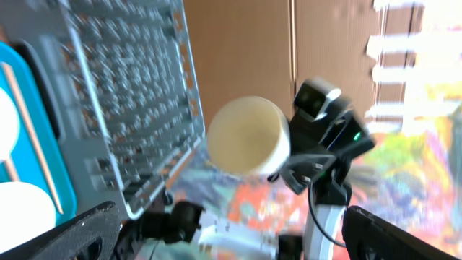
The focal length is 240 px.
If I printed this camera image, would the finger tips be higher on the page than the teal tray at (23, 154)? No.
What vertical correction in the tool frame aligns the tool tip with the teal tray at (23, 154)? Down: 10.7 centimetres.
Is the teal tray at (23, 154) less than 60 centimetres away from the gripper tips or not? Yes.
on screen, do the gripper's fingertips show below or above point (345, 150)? Below.
